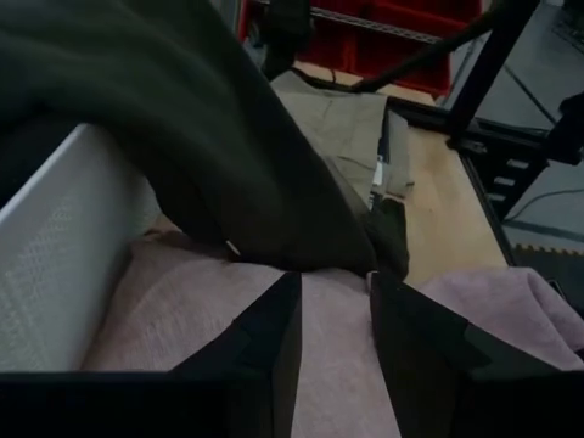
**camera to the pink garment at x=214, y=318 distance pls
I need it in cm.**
Around 26.0 cm.

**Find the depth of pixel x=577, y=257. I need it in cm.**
Around 205.2 cm.

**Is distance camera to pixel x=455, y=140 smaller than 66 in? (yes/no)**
Yes.

